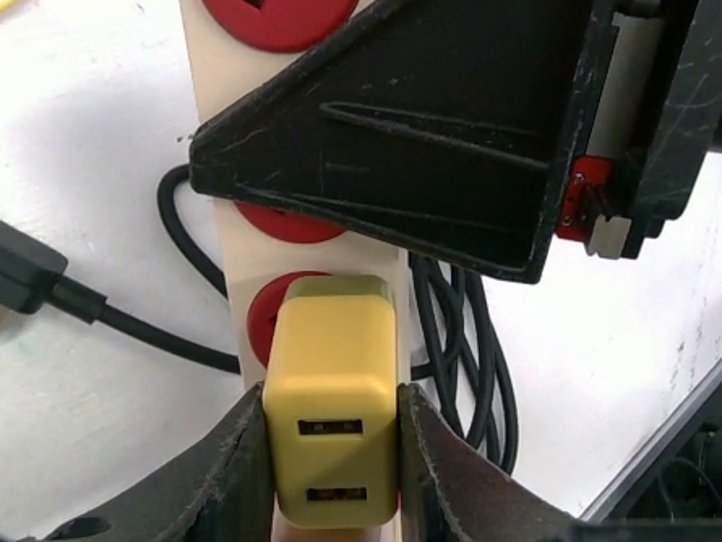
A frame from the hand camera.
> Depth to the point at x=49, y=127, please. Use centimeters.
24.4 cm
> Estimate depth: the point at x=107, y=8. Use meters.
0.262 m
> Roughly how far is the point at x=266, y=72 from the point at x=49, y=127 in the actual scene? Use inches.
5.7 in
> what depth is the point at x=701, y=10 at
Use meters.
0.100 m
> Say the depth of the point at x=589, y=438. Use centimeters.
37.1 cm
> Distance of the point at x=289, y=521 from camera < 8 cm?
no
